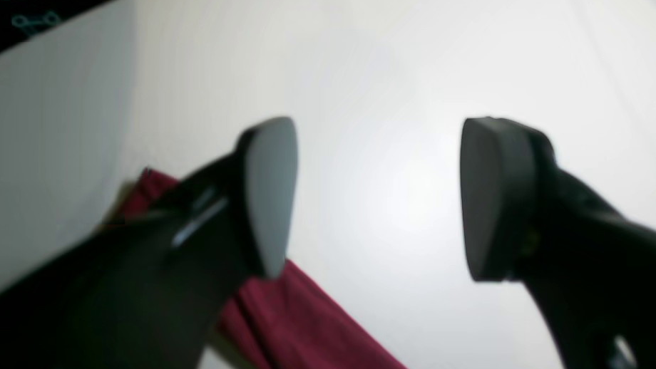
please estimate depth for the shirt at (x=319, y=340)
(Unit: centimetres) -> 21.4 centimeters.
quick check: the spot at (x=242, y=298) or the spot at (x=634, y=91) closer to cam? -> The spot at (x=242, y=298).
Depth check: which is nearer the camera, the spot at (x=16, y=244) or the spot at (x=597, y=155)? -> The spot at (x=16, y=244).
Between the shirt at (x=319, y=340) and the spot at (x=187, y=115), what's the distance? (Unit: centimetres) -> 15.0 centimeters.
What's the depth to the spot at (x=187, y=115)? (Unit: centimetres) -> 24.2 centimeters.
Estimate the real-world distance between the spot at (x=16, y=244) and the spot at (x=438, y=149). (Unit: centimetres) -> 24.2 centimeters.
